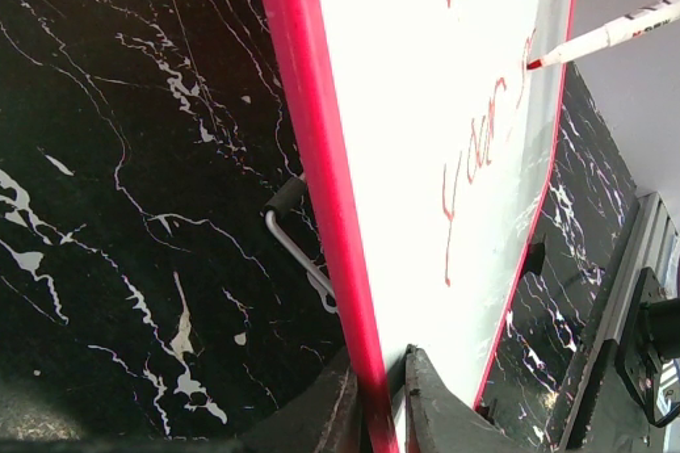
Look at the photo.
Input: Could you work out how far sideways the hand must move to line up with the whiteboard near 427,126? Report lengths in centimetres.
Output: 1.2 centimetres to the right
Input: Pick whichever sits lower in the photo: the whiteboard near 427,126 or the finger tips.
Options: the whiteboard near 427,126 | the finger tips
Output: the finger tips
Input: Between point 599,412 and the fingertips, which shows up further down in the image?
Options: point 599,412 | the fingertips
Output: point 599,412
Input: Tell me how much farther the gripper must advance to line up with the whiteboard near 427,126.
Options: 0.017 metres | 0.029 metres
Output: 0.029 metres
